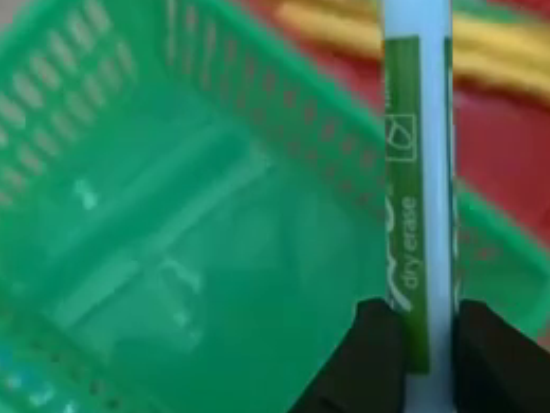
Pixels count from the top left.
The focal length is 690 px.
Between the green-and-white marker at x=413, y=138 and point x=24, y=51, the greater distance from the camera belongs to point x=24, y=51.
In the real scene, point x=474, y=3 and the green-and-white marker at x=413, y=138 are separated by 16 cm, point to point.
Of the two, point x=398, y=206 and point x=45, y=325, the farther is point x=45, y=325.
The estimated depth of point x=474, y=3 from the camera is 23 cm.
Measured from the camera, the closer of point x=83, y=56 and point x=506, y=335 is point x=506, y=335.
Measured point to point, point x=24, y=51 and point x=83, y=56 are 3 cm apart.
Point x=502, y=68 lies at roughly 22 cm from the camera.
